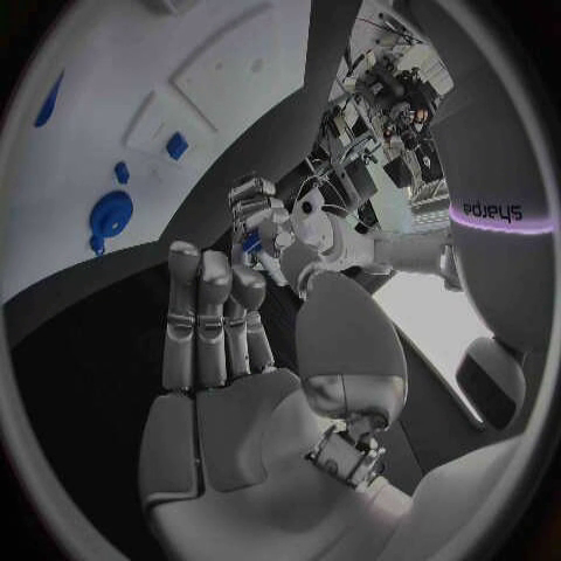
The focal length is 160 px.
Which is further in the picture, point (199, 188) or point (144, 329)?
point (144, 329)

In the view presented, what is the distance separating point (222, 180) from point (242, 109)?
16.6 cm

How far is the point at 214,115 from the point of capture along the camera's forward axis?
0.149 meters

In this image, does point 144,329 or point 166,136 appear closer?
point 166,136

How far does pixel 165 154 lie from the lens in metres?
0.144

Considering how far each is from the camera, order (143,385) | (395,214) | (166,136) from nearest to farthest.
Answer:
(166,136)
(143,385)
(395,214)

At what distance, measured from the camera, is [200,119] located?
14.1 cm

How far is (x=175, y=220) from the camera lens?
0.302 m

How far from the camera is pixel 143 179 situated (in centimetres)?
14.3

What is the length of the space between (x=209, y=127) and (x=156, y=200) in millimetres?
124

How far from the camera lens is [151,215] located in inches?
8.46

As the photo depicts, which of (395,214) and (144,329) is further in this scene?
(395,214)

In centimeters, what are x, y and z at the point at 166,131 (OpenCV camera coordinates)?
(-11.8, -12.9, 11.8)

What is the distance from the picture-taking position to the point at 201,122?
145mm

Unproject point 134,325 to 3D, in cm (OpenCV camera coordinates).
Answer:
(-58.2, 15.1, 49.0)

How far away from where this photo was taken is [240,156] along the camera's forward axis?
28.7cm

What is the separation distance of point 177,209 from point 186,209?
0.033 meters

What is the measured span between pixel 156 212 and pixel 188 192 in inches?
2.74

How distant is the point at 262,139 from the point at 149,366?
0.739 m

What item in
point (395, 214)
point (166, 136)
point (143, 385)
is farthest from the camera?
point (395, 214)

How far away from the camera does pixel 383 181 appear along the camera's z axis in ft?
8.522

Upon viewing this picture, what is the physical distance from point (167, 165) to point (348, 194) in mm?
1347

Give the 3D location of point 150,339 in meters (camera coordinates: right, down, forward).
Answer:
(-0.542, 0.206, 0.538)
